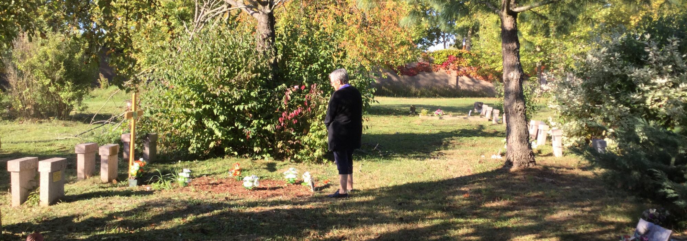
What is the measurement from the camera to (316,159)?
9.27 m

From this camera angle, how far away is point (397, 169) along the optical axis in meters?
8.57

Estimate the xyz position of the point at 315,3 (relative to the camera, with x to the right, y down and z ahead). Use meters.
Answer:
(-0.87, -3.58, 15.44)

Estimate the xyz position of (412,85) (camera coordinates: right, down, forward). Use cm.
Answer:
(508, -258, 3697)

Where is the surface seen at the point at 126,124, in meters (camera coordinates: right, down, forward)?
(-4.29, 0.08, 9.95)

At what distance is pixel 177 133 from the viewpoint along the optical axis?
9.23 meters

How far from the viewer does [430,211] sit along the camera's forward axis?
5.73 meters

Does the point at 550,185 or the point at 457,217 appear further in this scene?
the point at 550,185

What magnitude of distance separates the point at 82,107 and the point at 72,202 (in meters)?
13.4

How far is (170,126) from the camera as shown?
9289mm

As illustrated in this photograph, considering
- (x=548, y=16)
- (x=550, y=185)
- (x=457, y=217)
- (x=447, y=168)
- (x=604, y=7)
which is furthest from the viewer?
(x=604, y=7)

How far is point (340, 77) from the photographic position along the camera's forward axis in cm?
618

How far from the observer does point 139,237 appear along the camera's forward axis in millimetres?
4527

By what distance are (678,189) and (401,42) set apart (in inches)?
663

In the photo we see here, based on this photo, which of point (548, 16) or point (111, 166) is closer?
point (111, 166)

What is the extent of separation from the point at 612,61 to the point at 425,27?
18.3m

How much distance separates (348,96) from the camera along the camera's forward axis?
238 inches

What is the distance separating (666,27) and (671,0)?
1.13 metres

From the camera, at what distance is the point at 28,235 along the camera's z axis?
4.06 meters

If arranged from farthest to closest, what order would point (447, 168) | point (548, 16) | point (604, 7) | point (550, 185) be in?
point (604, 7) → point (548, 16) → point (447, 168) → point (550, 185)

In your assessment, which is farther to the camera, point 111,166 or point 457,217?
point 111,166

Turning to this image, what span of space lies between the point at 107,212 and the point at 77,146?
2.29 metres

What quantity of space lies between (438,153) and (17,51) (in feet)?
43.1
